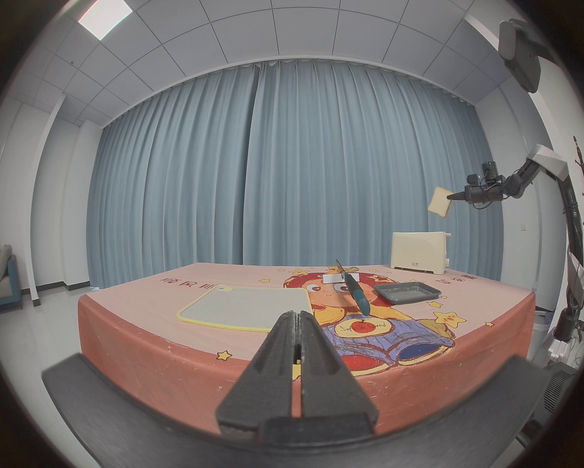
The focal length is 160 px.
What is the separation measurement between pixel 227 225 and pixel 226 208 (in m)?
0.142

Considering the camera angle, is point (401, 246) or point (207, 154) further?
point (207, 154)

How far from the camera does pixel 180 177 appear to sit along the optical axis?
1256 mm

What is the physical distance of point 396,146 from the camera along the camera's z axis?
45.41 inches

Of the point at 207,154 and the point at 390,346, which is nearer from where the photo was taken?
the point at 390,346

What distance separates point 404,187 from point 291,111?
120.3 cm

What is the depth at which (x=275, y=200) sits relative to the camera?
120.4 centimetres

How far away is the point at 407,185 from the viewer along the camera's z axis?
1.152 metres

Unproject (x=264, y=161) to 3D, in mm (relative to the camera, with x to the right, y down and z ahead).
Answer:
(-225, -601, 1231)

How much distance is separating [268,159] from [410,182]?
4.074 feet

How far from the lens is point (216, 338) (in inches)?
7.55

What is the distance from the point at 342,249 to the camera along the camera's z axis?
1.174 m

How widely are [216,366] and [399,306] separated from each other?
345 millimetres

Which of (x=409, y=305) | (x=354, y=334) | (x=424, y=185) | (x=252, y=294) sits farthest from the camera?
(x=424, y=185)

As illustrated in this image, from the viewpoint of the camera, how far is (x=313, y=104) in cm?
120.6

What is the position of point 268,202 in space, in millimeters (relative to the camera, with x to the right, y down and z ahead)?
(-178, -237, 1196)

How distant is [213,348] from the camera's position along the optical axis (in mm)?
169

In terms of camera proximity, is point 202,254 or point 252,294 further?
point 202,254

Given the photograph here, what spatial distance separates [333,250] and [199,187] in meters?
1.248

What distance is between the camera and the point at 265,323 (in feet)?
0.790

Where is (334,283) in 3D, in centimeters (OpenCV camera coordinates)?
(12.7, 15.1, 45.8)

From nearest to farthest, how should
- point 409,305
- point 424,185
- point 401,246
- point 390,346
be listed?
point 390,346
point 409,305
point 401,246
point 424,185

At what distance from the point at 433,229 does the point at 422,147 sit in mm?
789
